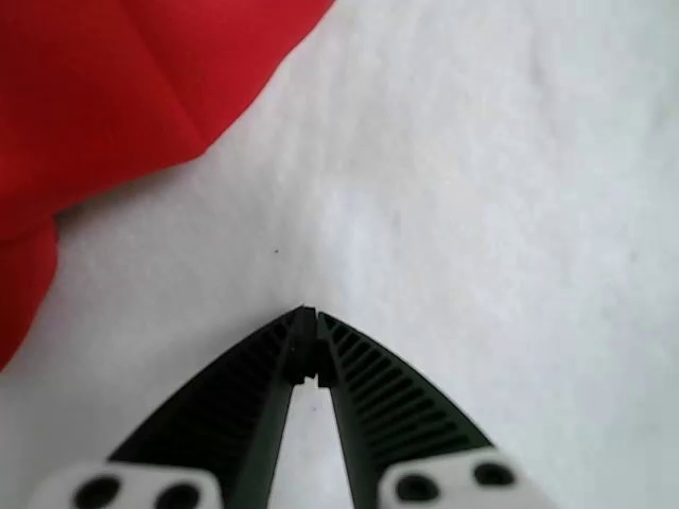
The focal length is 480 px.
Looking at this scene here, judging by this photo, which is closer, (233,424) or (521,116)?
(233,424)

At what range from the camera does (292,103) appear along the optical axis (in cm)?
12.3

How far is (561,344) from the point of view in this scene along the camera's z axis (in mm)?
128

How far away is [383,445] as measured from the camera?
83mm

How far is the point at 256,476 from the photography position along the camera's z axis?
8.5cm

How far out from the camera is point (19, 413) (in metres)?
0.145

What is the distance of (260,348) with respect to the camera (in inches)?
4.35

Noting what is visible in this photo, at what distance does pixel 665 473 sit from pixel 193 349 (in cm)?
13.5

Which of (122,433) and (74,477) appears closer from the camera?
(74,477)

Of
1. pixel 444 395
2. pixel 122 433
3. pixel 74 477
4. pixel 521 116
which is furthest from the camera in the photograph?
pixel 122 433

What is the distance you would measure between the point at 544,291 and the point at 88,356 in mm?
129

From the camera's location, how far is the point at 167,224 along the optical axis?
0.429 ft

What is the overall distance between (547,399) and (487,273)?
39 millimetres

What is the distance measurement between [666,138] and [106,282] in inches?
5.92

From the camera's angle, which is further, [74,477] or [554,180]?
[554,180]

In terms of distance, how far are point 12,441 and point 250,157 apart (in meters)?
0.116

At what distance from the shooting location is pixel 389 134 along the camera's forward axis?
0.401 ft

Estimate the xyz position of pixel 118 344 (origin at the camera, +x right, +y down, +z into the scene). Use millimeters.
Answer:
(-63, 26, 138)

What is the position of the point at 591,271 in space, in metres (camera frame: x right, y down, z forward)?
(0.065, 0.005, 0.124)

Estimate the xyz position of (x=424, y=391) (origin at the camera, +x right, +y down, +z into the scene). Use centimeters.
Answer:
(1.7, 2.8, 9.6)

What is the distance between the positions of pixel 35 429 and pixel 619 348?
0.169 m

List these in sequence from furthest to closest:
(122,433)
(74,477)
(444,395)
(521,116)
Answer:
(122,433) > (521,116) > (444,395) > (74,477)

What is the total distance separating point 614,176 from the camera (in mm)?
119
